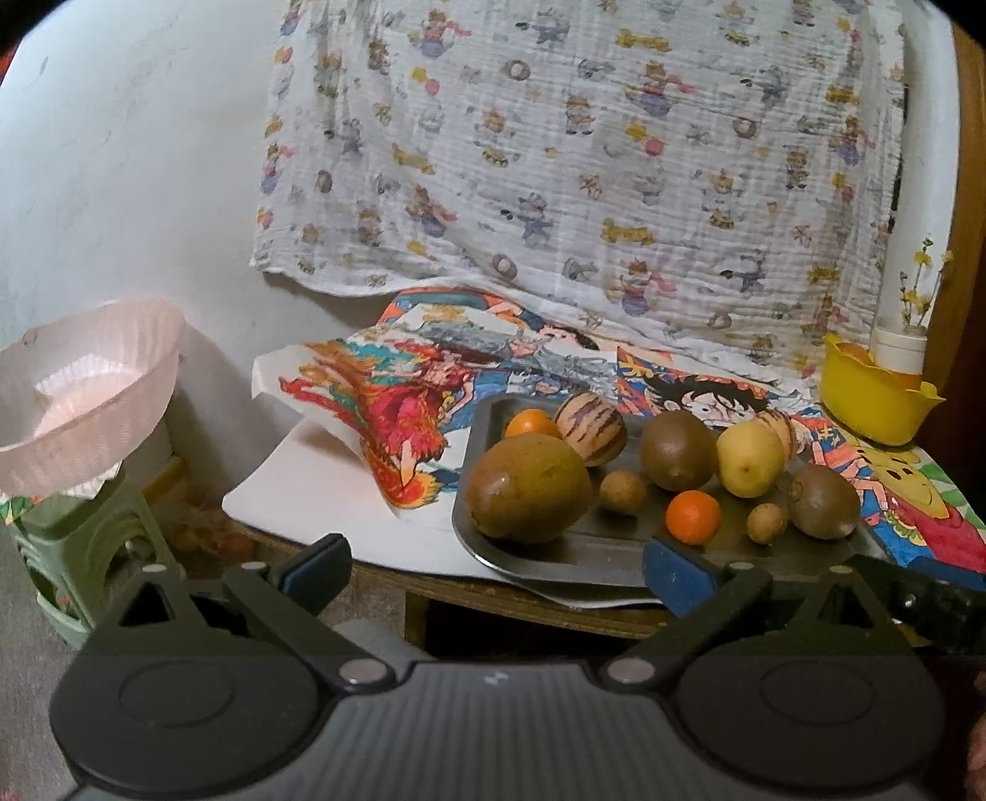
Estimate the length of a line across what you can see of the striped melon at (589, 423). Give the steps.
True size: about 5.0 cm
Opposite edges: (568, 399), (617, 455)
Size in pixels = sqrt((617 - 568)^2 + (455 - 399)^2) = 74 px
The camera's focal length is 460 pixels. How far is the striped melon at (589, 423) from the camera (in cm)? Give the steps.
Depth = focal length * true size / size in pixels = 460 * 5.0 / 74 = 31.1 cm
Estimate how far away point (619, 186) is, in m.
0.517
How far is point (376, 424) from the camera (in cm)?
30.4
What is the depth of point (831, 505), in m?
0.245
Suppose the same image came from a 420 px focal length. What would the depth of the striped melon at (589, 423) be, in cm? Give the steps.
Depth = focal length * true size / size in pixels = 420 * 5.0 / 74 = 28.4 cm
